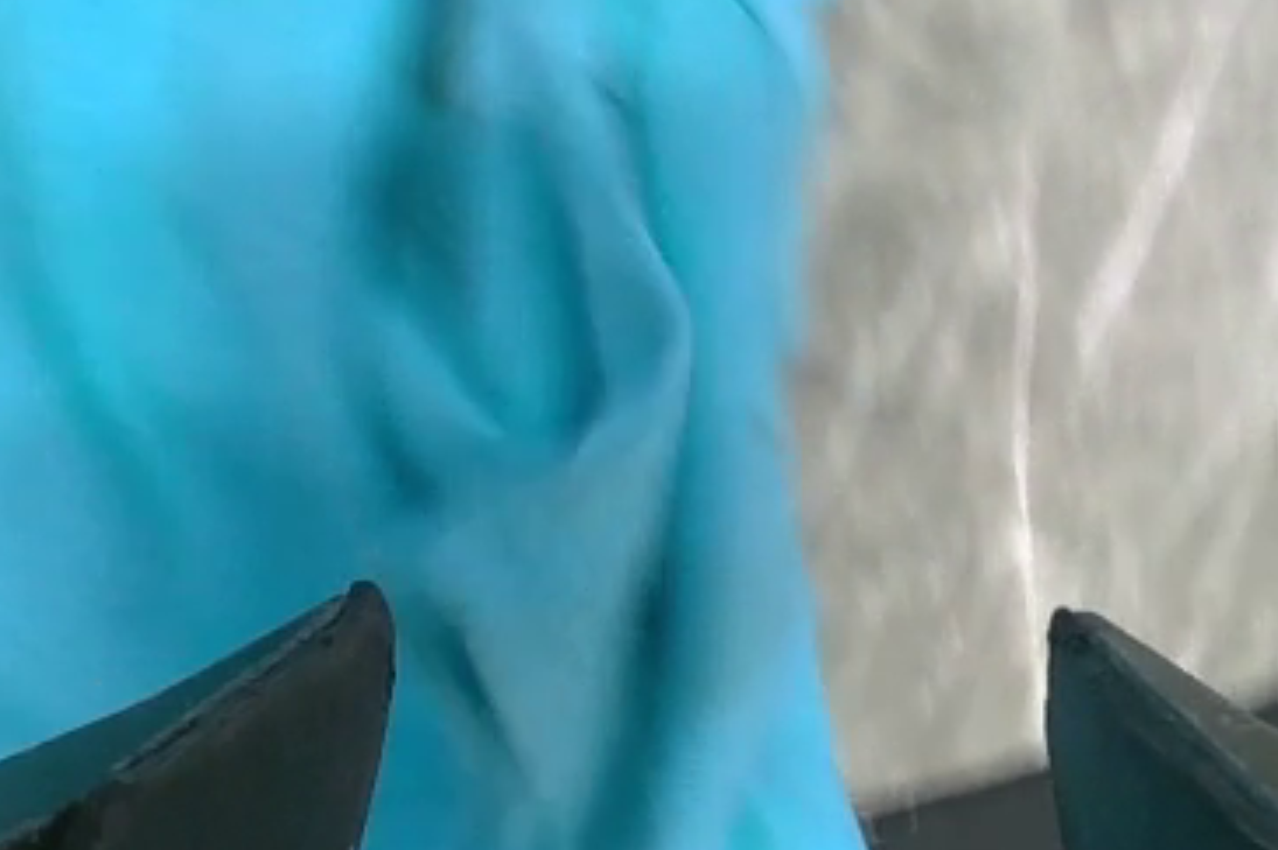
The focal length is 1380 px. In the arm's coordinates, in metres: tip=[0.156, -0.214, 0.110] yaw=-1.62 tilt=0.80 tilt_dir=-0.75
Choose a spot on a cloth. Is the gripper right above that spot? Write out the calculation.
Cloth: at (232, 57)
Going straight down, the gripper lands at: (468, 468)
Error right in the image ≈ -0.023 m
Error up in the image ≈ 0.060 m
Image right, in the arm's axes = (cos(yaw), sin(yaw)) = (cos(-1.62), sin(-1.62)) = (-0.049, -0.999)
Image up, in the arm's axes = (-sin(yaw), cos(yaw)) = (0.999, -0.049)
Move = error right × image right + error up × image up = -0.023 × (-0.049, -0.999) + 0.060 × (0.999, -0.049) = (0.061, 0.020) m
Target = tip + move = (0.156, -0.214) + (0.061, 0.020) = (0.217, -0.194) m
Length of the move = √(0.061² + 0.020²) = 0.064 m
Lined up (within 0.02 m)? 0.064 ≥ 0.02, so no
